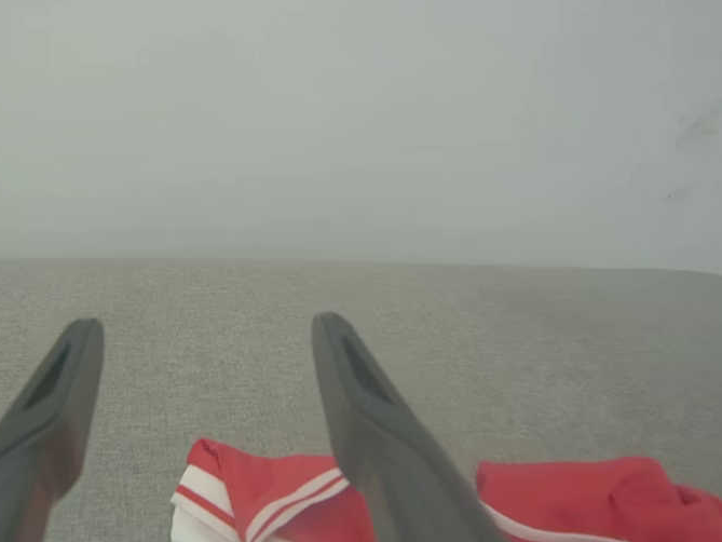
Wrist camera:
Tell me how far it is between the point at (615, 500) and the point at (291, 529).
Options: 12 cm | 8 cm
12 cm
Tell which is farther away: the pale wall near (235, 83) or the point at (615, 500).
Options: the pale wall near (235, 83) | the point at (615, 500)
the pale wall near (235, 83)
please estimate depth for the point at (599, 135)
Options: 27 cm | 16 cm | 44 cm | 71 cm
71 cm
Who's farther from the camera here, the point at (445, 18) or the point at (491, 159)?
Options: the point at (491, 159) | the point at (445, 18)
the point at (491, 159)
I'm trying to figure out if the point at (291, 529) or the point at (289, 176) is closer to the camera. Which?
Options: the point at (289, 176) | the point at (291, 529)
the point at (291, 529)
what is distance of the point at (607, 424) to the camera
Options: 33 cm | 65 cm | 17 cm
33 cm
